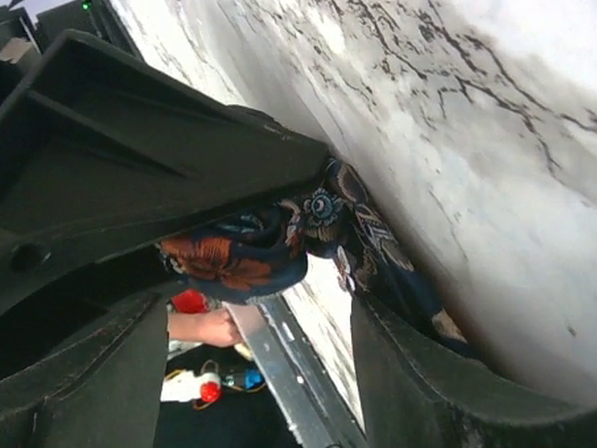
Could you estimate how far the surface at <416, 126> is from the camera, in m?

Roughly 0.104 meters

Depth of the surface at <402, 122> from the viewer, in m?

Roughly 0.108 meters

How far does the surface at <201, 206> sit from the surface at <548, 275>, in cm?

Roughly 8.2 centimeters

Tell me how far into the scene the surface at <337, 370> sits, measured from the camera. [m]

Roughly 0.296 meters

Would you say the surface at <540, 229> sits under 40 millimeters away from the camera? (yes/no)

No

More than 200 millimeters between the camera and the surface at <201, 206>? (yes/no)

No

